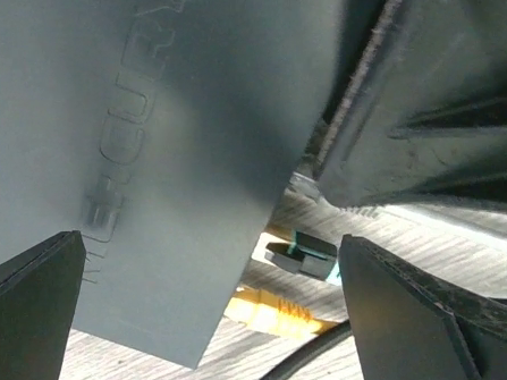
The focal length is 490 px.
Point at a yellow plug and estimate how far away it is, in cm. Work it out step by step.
Location: (270, 314)
Edge pixels: (273, 333), (287, 299)
Size in pixels = sqrt((287 - 273)^2 + (333 - 299)^2) = 37 px
True size: about 1.4 cm
Depth = focal length * true size / size in pixels = 490 * 1.4 / 37 = 18.5 cm
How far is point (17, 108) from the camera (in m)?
0.140
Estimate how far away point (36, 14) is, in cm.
12.6
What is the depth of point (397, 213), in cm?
17.2
